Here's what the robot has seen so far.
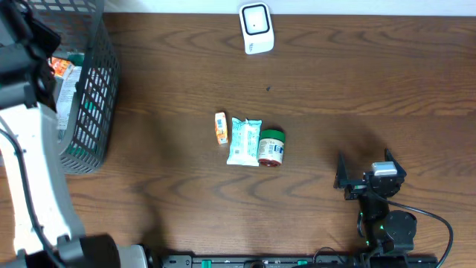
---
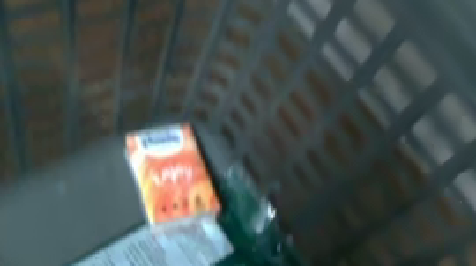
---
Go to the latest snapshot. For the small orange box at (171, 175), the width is 0.051 metres.
